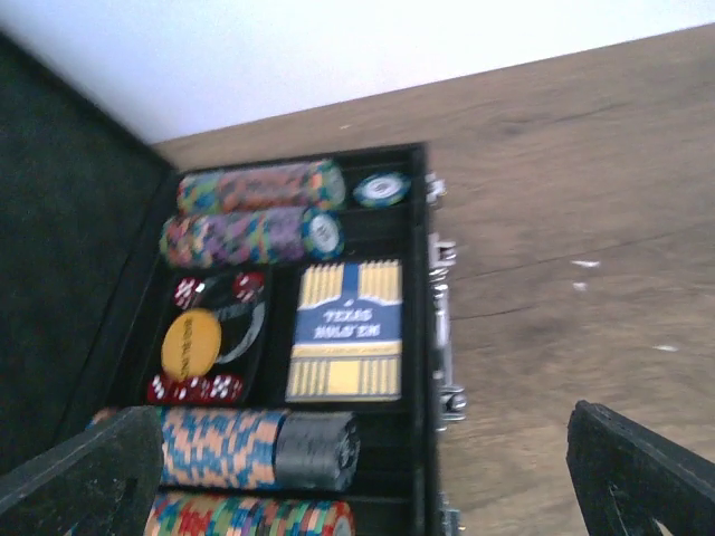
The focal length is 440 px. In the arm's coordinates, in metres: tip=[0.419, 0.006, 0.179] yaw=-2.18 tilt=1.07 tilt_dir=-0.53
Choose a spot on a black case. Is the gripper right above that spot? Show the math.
Black case: pixel (91, 198)
Going straight down, the gripper lands at: (406, 513)
Error right in the picture ≈ -0.205 m
Error up in the picture ≈ 0.193 m
Picture right, in the arm's axes = (cos(yaw), sin(yaw)) = (cos(-2.18), sin(-2.18)) = (-0.572, -0.820)
Picture up, in the arm's axes = (-sin(yaw), cos(yaw)) = (0.820, -0.572)
Move = error right × picture right + error up × picture up = -0.205 × (-0.572, -0.820) + 0.193 × (0.820, -0.572) = (0.276, 0.058) m
New position = tip + move = (0.419, 0.006) + (0.276, 0.058) = (0.695, 0.064) m
Length of the move = √(0.276² + 0.058²) = 0.282 m
Lined up (within 0.02 m)? 0.282 ≥ 0.02, so no
